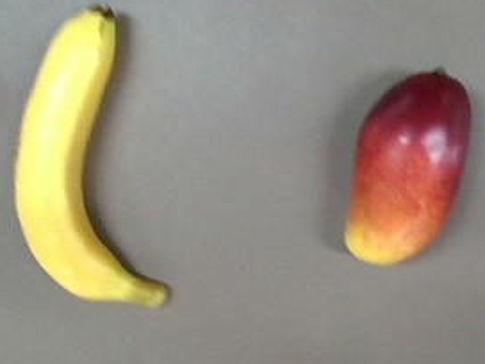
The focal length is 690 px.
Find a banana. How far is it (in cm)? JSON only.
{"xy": [68, 90], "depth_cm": 41.8}
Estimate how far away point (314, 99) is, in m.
0.447
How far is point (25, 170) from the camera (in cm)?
42.6
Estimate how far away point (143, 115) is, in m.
0.454
